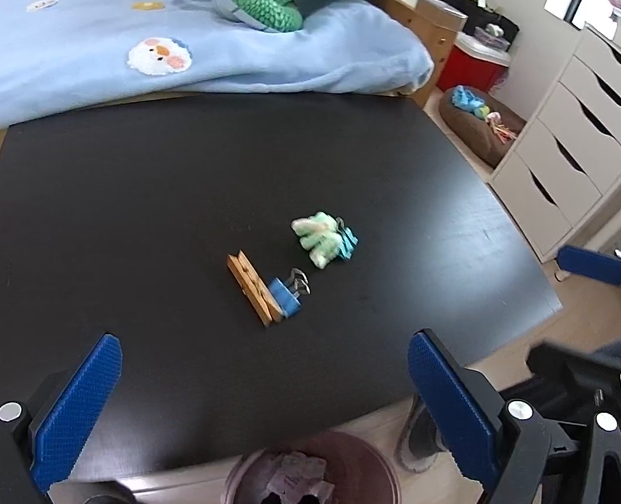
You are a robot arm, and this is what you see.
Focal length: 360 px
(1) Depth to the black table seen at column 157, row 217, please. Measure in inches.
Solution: 11.1 inches
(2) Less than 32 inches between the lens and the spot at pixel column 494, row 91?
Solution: no
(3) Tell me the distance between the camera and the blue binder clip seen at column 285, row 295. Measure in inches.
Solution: 10.3 inches
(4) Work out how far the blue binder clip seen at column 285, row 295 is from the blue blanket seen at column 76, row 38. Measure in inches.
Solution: 19.4 inches
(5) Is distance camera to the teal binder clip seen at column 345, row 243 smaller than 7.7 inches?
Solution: no
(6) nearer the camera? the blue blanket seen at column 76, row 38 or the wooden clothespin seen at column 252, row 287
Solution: the wooden clothespin
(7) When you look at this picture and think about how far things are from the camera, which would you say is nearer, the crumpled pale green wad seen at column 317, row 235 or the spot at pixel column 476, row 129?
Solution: the crumpled pale green wad seen at column 317, row 235
